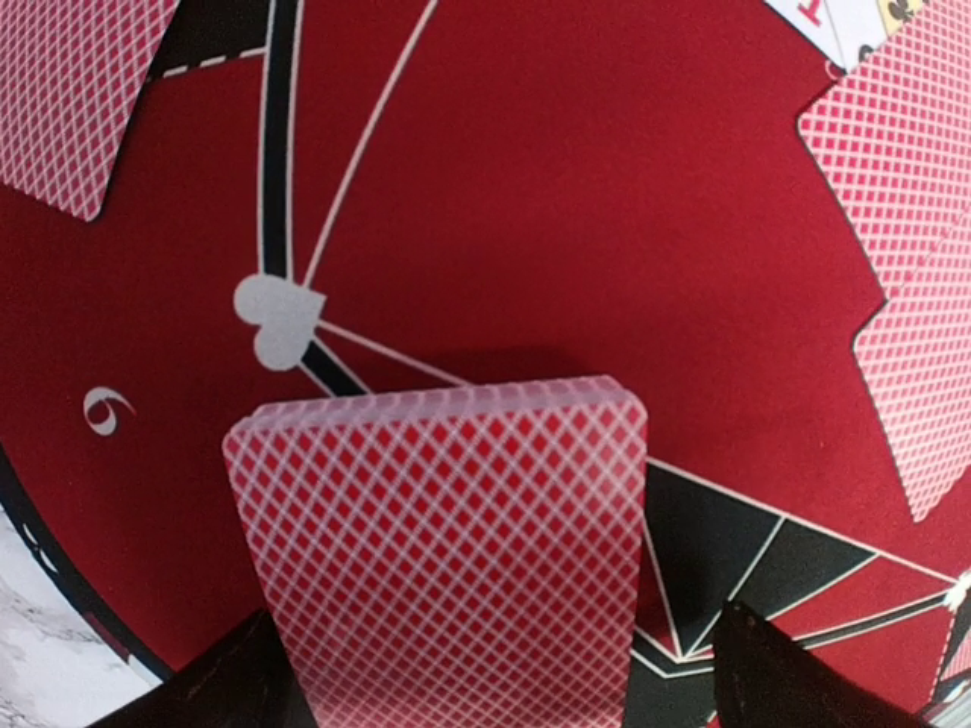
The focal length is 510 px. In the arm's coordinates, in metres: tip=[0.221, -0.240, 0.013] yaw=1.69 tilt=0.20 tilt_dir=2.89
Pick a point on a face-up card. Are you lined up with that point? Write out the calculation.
Face-up card: pixel (817, 31)
Where the gripper would land: (499, 640)
Error right in the image ≈ 0.064 m
Error up in the image ≈ 0.119 m
Image right, in the arm's axes = (cos(yaw), sin(yaw)) = (cos(1.69), sin(1.69)) = (-0.119, 0.993)
Image up, in the arm's axes = (-sin(yaw), cos(yaw)) = (-0.993, -0.119)
Move = error right · image right + error up · image up = 0.064 · (-0.119, 0.993) + 0.119 · (-0.993, -0.119) = (-0.126, 0.049) m
New position = tip + move = (0.221, -0.240) + (-0.126, 0.049) = (0.095, -0.191) m
Distance to move = √((-0.126)² + 0.049²) = 0.135 m
Lined up (within 0.02 m)? 0.135 ≥ 0.02, so no
